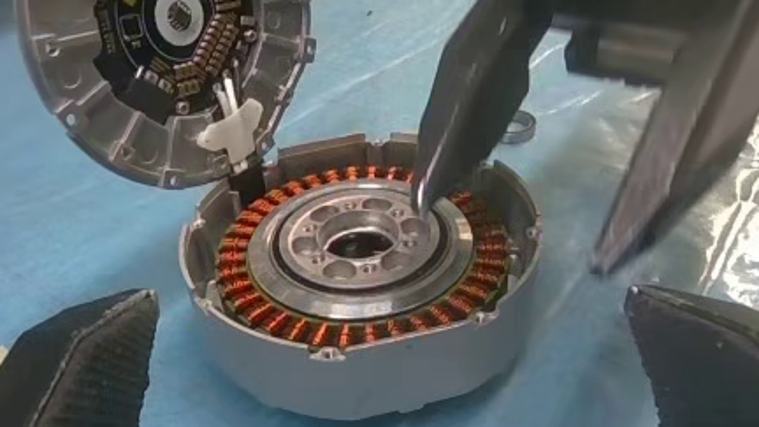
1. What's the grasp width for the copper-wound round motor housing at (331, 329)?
8.4 centimetres
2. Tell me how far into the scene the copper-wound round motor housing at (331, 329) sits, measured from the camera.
16.0 centimetres
